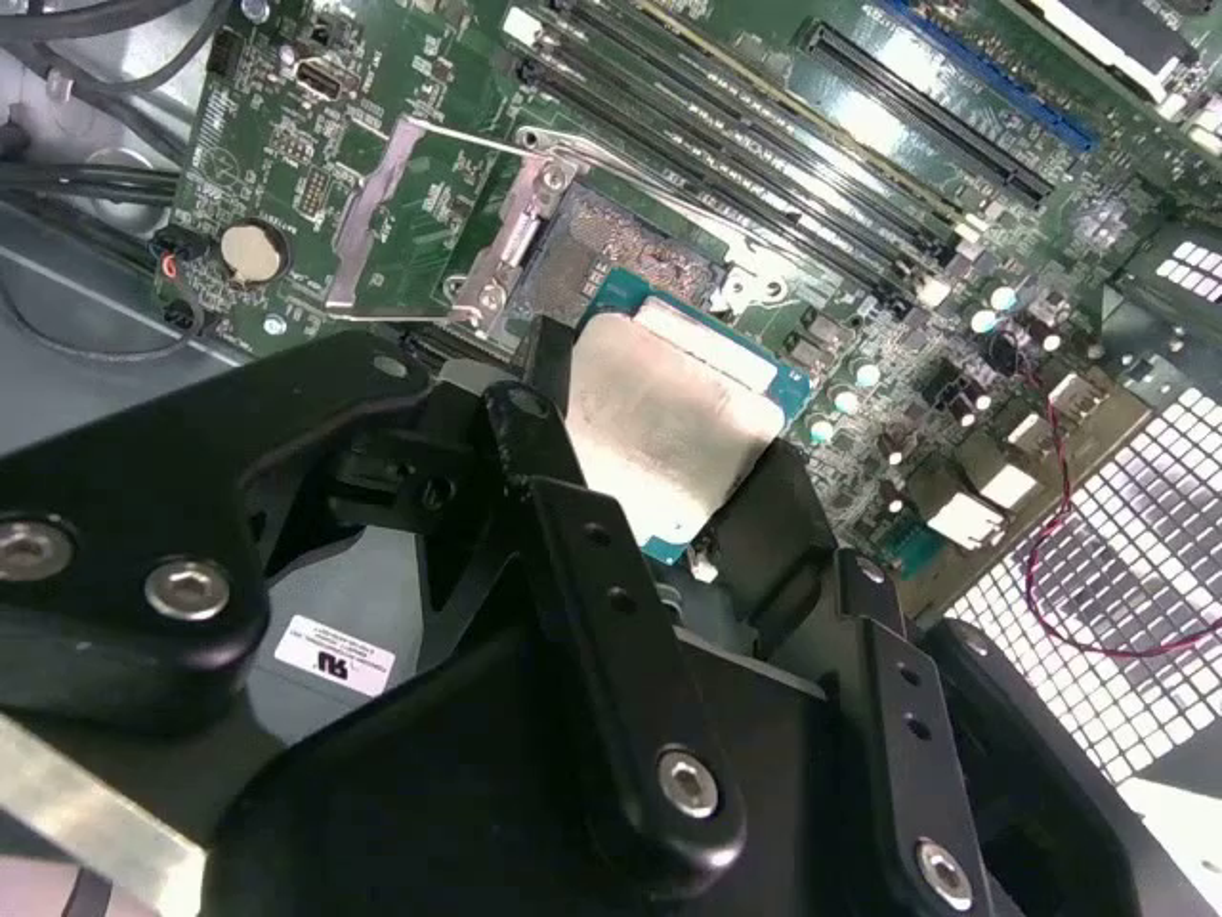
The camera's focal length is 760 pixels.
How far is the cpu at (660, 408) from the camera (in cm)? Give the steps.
True size ≈ 4.4 cm
Opposite edges: (575, 341), (744, 475)
Apparent size = √((744 - 575)² + (475 - 341)²) = 216 px
Depth = focal length × true size / apparent size = 760 × 4.4 / 216 = 15.5 cm
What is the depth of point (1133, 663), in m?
0.203
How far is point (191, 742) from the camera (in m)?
0.061
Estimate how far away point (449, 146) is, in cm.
24.1
